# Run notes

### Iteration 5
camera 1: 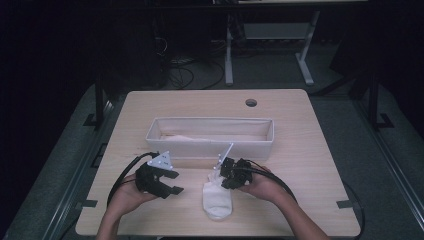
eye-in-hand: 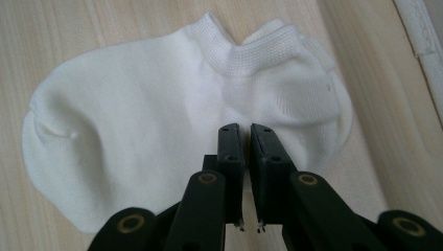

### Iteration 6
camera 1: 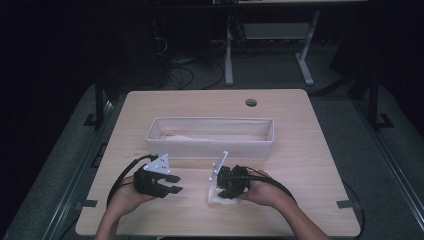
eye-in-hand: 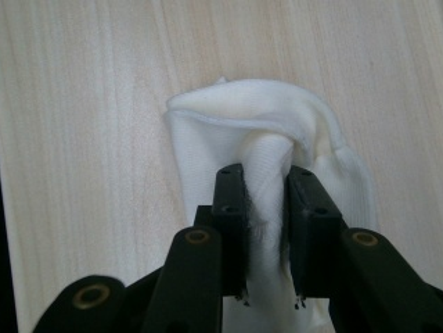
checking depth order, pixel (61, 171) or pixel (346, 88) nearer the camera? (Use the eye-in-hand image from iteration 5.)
Pixel (61, 171).
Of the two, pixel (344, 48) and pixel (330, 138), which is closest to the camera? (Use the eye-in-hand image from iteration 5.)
Pixel (330, 138).
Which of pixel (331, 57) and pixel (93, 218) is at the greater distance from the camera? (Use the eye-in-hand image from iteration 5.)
Pixel (331, 57).
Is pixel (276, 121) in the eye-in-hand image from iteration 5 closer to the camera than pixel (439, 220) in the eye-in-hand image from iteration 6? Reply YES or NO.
YES.
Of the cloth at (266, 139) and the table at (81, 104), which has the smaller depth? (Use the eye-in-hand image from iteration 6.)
The cloth.
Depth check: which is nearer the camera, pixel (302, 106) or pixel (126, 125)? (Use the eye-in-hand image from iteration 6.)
Pixel (302, 106).
